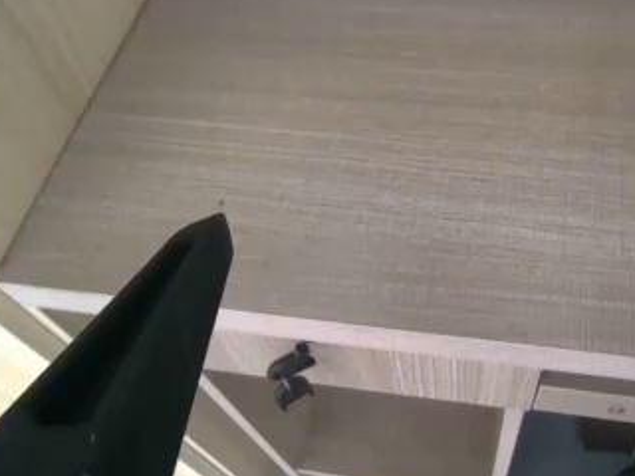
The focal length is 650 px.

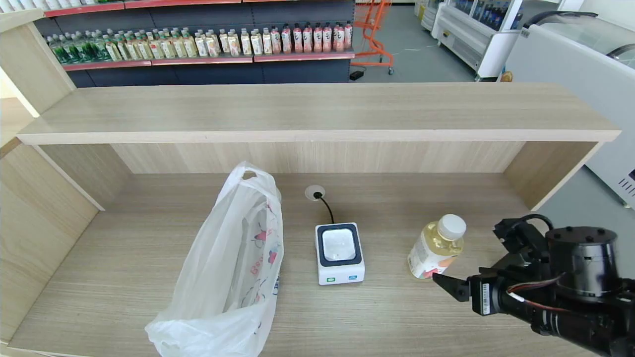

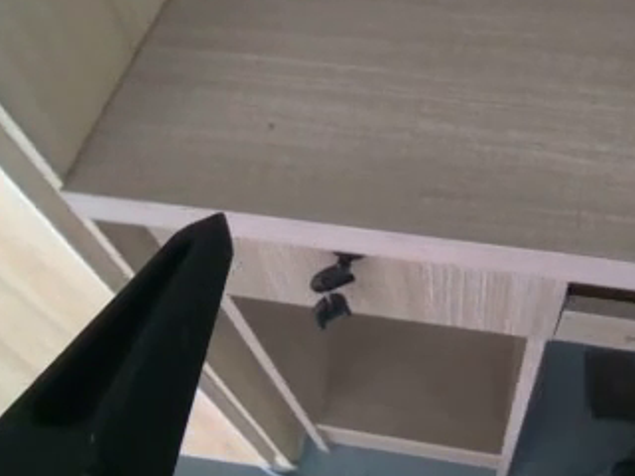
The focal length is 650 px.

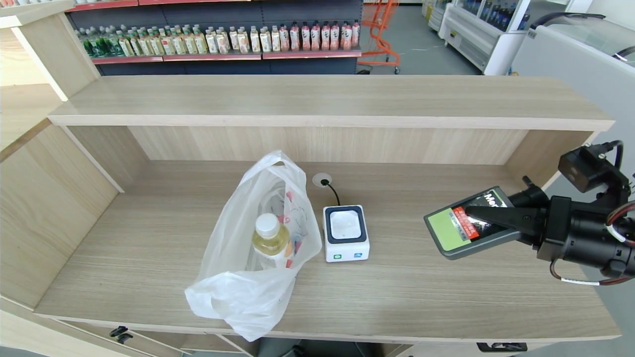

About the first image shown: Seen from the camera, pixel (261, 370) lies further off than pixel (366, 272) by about 9 cm.
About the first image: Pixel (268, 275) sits 35 cm from the camera.
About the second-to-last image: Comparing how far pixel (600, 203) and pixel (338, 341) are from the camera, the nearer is pixel (600, 203).
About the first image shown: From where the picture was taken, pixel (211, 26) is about 47 cm away.
